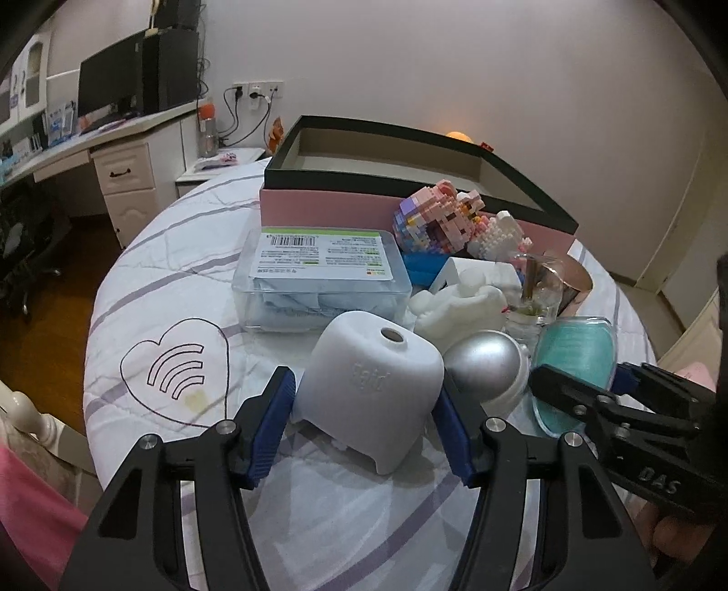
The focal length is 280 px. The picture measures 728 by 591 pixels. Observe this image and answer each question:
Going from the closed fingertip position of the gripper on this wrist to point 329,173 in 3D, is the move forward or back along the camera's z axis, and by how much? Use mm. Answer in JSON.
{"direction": "forward", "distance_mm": 34}

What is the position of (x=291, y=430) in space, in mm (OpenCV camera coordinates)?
(-28, 55, 108)

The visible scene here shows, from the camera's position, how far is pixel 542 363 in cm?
12.4

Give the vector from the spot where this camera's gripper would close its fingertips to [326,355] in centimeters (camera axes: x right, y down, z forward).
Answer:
(-1.1, -1.6, -3.6)

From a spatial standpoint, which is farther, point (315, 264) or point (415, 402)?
point (315, 264)

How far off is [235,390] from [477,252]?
178mm

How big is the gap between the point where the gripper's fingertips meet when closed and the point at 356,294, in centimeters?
3.7

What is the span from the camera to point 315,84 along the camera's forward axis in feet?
3.226

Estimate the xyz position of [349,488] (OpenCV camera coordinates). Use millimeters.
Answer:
(-3, 76, 94)

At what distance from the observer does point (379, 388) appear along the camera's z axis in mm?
88

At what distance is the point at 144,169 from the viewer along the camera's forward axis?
69.5 centimetres

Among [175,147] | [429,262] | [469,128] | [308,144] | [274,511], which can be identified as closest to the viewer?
[274,511]

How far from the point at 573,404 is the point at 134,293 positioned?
0.258 meters

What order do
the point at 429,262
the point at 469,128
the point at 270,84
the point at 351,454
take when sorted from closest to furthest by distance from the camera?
1. the point at 351,454
2. the point at 429,262
3. the point at 270,84
4. the point at 469,128

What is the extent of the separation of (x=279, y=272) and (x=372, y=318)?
5.8 cm

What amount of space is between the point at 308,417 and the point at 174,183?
1.190 metres

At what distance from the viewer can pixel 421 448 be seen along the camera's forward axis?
11.0 centimetres

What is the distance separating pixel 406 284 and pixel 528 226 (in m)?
0.145

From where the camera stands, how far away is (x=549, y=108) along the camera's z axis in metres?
0.982

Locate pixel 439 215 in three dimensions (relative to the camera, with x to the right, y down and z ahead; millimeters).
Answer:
(51, -53, 164)

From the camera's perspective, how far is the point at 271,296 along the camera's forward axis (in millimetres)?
129

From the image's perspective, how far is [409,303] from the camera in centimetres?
14.2

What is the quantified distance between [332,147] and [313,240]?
0.265m

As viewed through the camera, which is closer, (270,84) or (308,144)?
(308,144)

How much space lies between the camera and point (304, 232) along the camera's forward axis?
158 millimetres

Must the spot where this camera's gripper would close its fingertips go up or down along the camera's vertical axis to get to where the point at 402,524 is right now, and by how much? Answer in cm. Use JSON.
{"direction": "down", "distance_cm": 5.5}

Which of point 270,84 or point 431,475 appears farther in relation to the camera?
point 270,84
